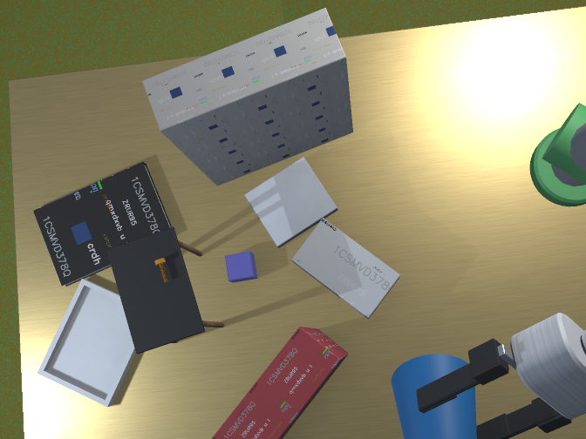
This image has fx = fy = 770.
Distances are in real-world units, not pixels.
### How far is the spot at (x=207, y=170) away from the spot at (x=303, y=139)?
13.5 cm.

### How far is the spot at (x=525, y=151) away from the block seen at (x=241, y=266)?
42.9 cm.

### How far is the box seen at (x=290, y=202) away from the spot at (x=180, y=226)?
16.4 cm.

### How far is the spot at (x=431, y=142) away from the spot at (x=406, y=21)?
100.2 cm.

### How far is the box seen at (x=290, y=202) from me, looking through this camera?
107.9 cm.

